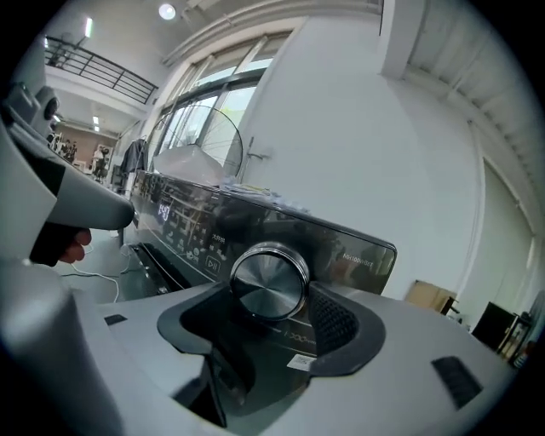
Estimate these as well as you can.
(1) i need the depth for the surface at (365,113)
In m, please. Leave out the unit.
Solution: 0.660
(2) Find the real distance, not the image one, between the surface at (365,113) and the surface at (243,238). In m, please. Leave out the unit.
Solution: 1.196
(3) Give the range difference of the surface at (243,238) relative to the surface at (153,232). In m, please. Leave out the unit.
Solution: -0.050
